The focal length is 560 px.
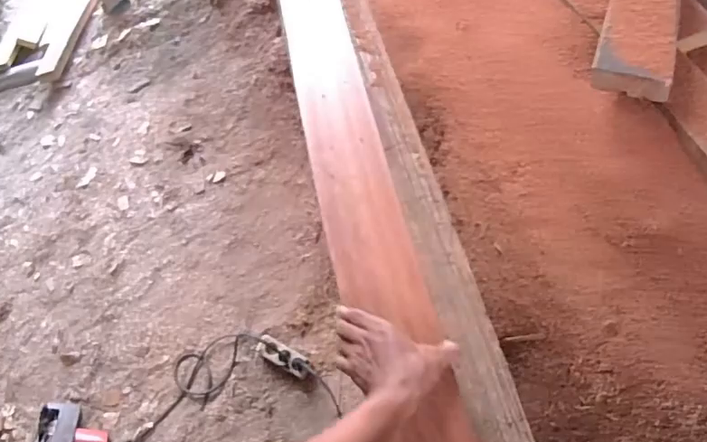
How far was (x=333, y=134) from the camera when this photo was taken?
33.77 inches

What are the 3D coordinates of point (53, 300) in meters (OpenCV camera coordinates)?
(-1.040, 0.242, 1.696)

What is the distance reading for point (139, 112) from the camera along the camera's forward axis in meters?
2.030

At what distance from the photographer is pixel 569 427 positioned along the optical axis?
0.847 metres

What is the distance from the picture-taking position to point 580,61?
3.024 ft

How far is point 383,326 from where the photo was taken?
0.647 m

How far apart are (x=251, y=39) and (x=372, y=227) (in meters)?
1.497

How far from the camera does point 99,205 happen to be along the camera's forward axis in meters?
1.802

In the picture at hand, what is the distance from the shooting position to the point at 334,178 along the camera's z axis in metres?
0.811

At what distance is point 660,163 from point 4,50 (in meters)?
2.759

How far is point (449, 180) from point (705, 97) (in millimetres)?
492

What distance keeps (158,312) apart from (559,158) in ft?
4.192

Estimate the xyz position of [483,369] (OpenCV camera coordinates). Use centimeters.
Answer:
(16.8, 19.6, 70.0)

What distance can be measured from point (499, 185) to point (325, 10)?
0.466 m

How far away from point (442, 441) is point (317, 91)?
22.84 inches

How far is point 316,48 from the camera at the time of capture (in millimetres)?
963

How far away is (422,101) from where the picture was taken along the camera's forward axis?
3.606 feet

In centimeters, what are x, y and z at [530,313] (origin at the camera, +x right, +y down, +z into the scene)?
(29.3, 15.3, 88.8)
